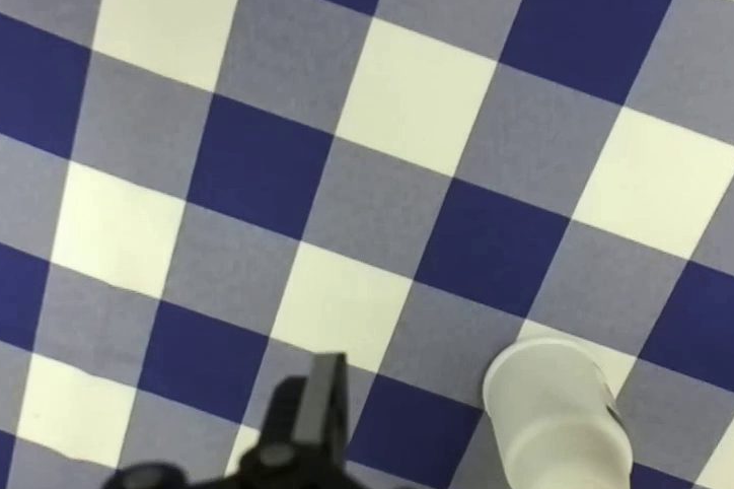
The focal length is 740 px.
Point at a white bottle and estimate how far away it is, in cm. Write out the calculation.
Pixel: (559, 437)
Edge pixels: (500, 458), (619, 418)
Size in pixels = √((619 − 500)² + (458 − 418)²) = 126 px
Real size ≈ 3.9 cm
Distance = focal length × real size ÷ size in pixels = 740 × 3.9 ÷ 126 = 22.9 cm
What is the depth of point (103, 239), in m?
0.278
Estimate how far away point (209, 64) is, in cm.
25.3
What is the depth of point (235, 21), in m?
0.247
